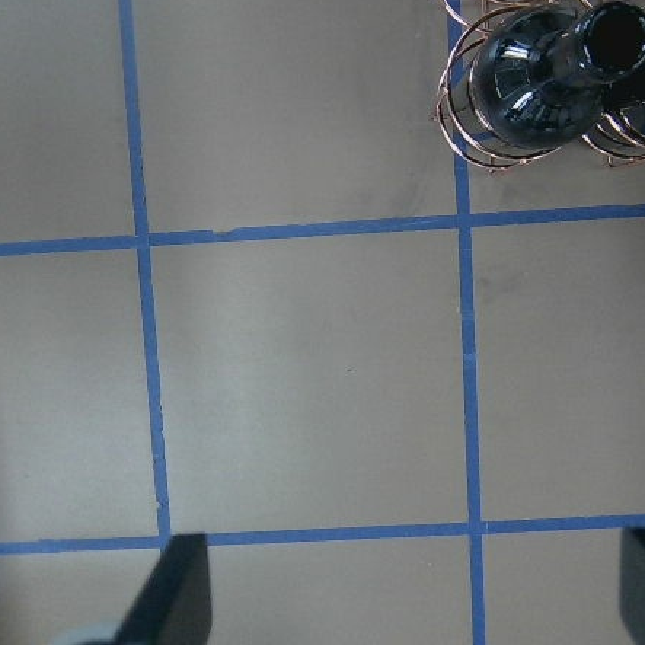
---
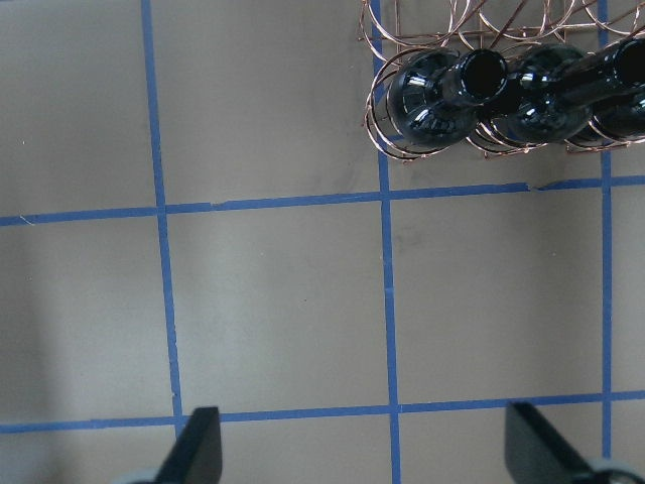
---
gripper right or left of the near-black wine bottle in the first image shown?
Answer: left
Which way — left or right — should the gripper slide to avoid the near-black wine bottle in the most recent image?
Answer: left
